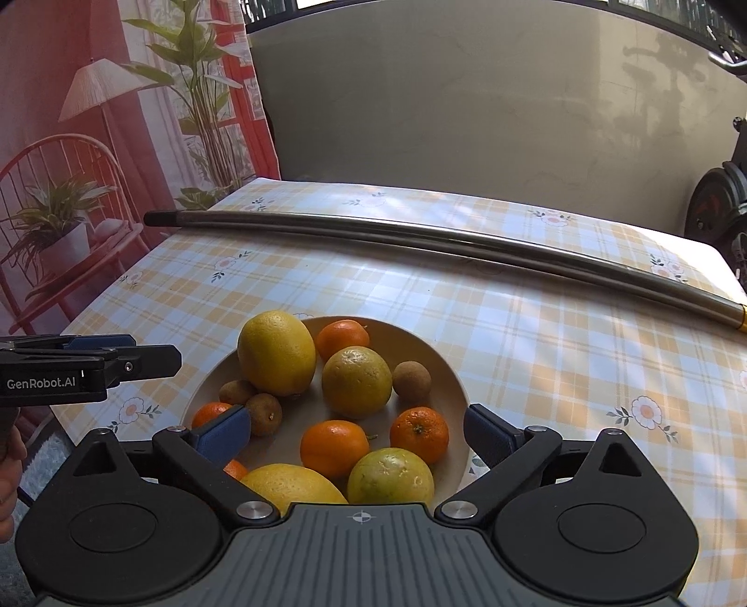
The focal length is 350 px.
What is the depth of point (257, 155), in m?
0.992
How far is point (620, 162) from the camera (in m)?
0.974
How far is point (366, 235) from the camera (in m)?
0.401
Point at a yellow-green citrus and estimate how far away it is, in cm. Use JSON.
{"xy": [357, 382], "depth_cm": 21.3}
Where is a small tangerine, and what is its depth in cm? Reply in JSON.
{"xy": [420, 434], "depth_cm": 19.3}
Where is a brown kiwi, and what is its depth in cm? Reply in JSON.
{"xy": [411, 380], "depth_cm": 22.9}
